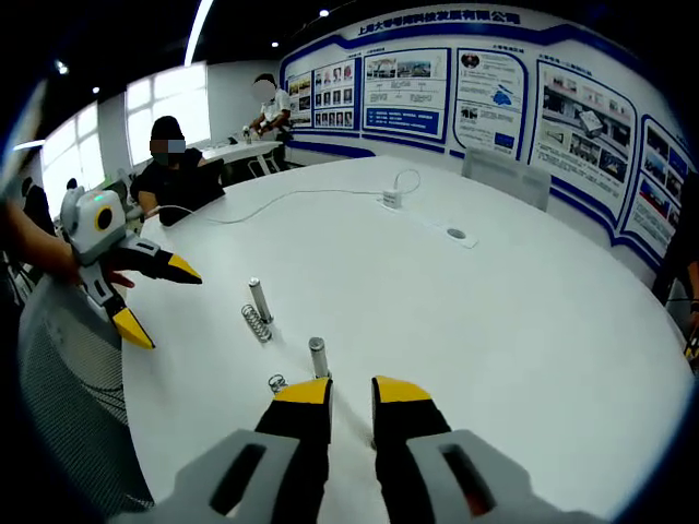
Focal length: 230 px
(1) What's the depth of the spot at pixel (x=353, y=96) in this frame? Answer in a sentence.
Solution: The spot at pixel (x=353, y=96) sits about 2.37 m away.
(2) Which one is deeper in the image, the spot at pixel (x=423, y=139) or the spot at pixel (x=336, y=441)? Answer in a sentence.
Solution: The spot at pixel (x=423, y=139) is further.
(3) Quick one: depth of the spot at pixel (x=374, y=100)? Answer in a sentence.
Solution: That's 2.19 m.
(4) quick check: the spot at pixel (x=316, y=319) or the spot at pixel (x=307, y=162) closer to cam? Tell me briefly.
Solution: the spot at pixel (x=316, y=319)
(5) Is the spot at pixel (x=280, y=82) less than 1 m from the camera? True or false?
Solution: false
